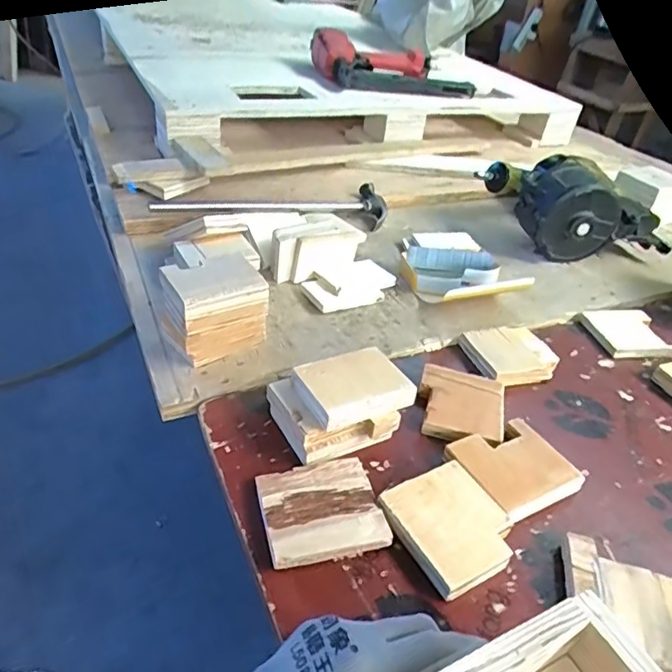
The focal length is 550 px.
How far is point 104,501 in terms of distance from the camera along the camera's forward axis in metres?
1.135

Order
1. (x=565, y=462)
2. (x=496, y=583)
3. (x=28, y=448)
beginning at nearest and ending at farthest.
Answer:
(x=496, y=583), (x=565, y=462), (x=28, y=448)

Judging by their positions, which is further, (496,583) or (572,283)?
(572,283)

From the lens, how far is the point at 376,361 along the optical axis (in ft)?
1.657

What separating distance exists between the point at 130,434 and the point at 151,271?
69.5 cm

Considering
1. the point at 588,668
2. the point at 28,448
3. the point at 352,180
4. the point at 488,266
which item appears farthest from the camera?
the point at 28,448

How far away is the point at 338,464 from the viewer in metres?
0.473

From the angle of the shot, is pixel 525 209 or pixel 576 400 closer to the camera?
pixel 576 400

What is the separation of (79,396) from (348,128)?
2.818 ft

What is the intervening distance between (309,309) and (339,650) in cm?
42.6

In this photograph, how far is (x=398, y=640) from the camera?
1.014 ft

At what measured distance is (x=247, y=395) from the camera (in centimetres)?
55.0

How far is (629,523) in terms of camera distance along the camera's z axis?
1.535 feet

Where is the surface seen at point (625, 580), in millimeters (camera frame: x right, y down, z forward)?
(209, 177, 400)

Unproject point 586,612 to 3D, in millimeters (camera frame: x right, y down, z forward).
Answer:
(137, 151, 302)

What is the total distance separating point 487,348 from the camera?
615mm

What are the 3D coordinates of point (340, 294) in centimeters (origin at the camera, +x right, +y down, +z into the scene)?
(0.6, -5.2, 68.3)

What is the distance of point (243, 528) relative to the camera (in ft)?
1.401

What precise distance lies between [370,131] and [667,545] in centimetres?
91.4

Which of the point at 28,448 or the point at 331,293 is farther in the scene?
the point at 28,448

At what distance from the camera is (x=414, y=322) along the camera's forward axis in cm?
67.7

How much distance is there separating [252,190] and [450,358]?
1.406ft

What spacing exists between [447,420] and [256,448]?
0.182 m
